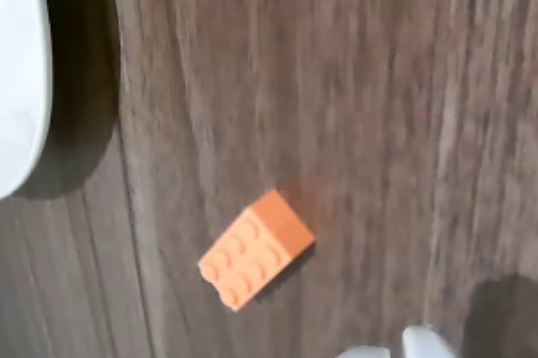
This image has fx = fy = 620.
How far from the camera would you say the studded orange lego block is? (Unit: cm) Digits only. 14
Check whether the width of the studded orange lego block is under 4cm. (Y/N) Y
